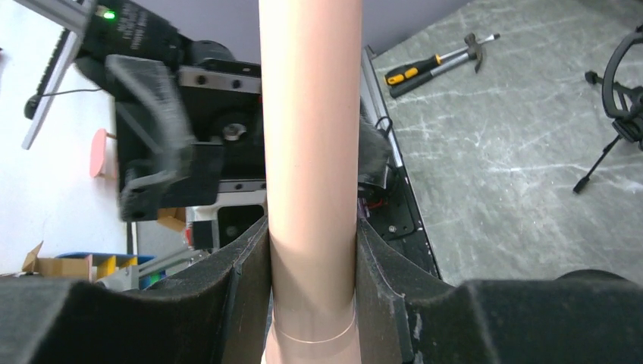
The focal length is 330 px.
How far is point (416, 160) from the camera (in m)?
0.567
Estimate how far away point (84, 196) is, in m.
2.250
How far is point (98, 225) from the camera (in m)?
2.241
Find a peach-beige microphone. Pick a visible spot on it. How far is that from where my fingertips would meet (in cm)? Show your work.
Where the fingertips would meet: pixel (314, 222), depth ≈ 14.9 cm
Peach-beige microphone: pixel (310, 130), depth ≈ 10.2 cm
Ahead = object depth - fingertip depth = 10.2 - 14.9 = -4.7 cm
Right of the fingertips ≈ 0.0 cm
Down from the fingertips ≈ -3.4 cm
Straight-line distance = √(ahead² + right² + down²) = √((-4.7)² + 0.0² + (-3.4)²) = 5.8 cm
